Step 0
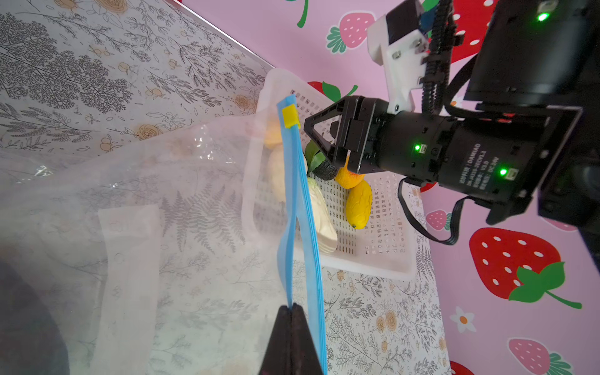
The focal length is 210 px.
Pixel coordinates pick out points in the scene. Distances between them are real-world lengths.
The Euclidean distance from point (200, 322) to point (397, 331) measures 43cm.
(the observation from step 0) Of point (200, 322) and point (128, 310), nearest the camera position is point (128, 310).
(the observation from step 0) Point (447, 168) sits 17cm from the camera.
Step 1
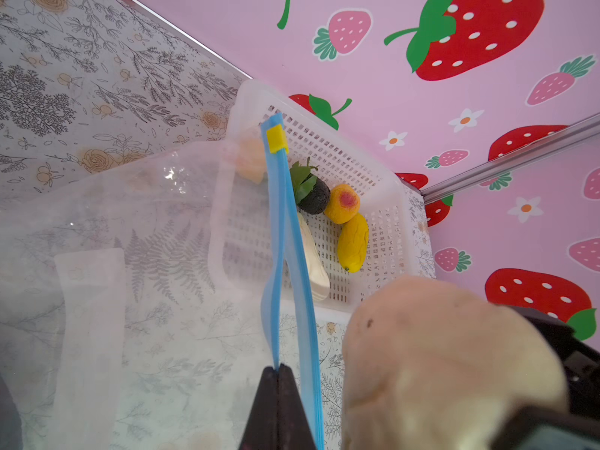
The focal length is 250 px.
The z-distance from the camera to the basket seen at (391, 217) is 49cm.
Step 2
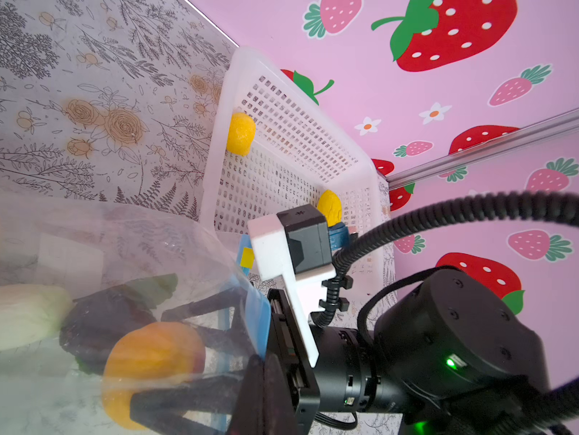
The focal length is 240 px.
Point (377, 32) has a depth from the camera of 48cm.
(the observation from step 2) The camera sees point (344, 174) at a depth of 53cm.
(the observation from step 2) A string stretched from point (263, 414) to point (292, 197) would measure 41cm.
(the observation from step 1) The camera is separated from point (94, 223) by 26cm.
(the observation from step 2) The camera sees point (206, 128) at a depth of 37cm.
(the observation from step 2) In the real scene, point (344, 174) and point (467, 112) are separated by 36cm, point to point.
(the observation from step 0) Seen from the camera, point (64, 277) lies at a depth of 21cm.
